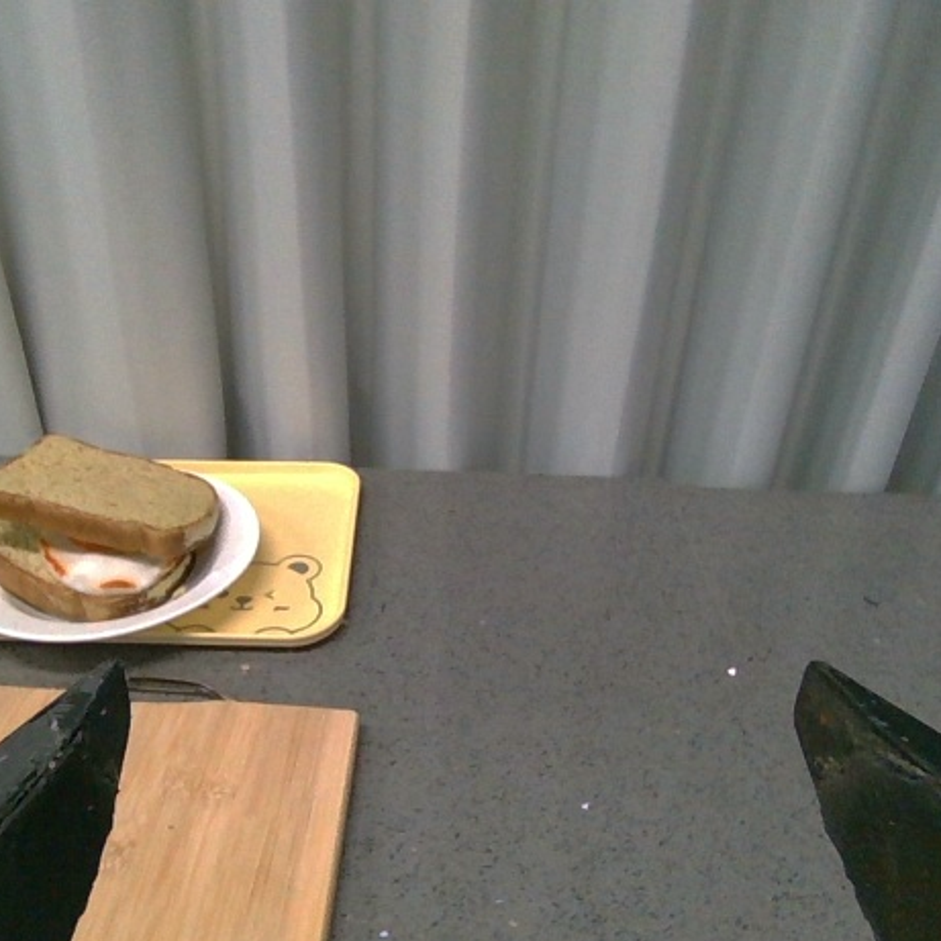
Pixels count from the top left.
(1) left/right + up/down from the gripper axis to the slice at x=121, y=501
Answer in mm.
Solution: Left: 172 mm; down: 188 mm
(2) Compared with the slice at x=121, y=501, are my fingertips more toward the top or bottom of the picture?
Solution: Bottom
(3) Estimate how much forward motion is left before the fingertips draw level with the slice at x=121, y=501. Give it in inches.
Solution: About 14.5 in
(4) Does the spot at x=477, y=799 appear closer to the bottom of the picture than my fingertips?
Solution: Yes
